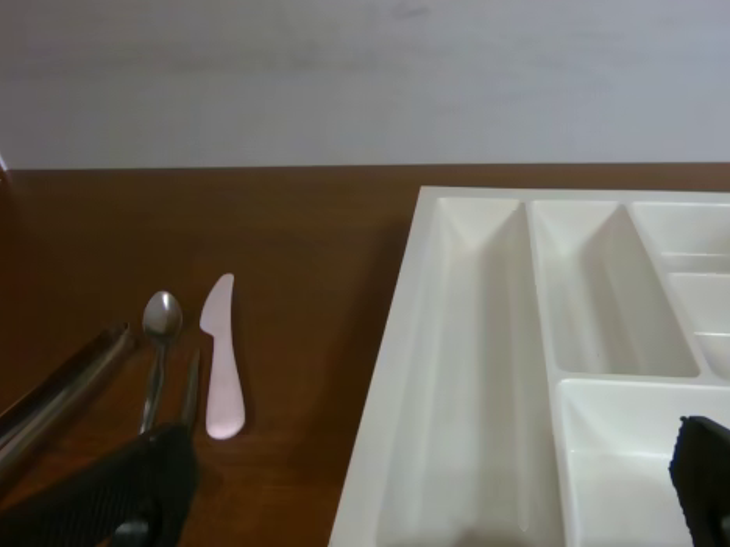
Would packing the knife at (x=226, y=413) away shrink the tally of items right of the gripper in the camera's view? no
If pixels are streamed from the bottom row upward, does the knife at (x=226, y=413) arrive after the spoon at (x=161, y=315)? no
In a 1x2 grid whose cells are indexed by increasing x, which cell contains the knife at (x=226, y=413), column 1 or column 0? column 0
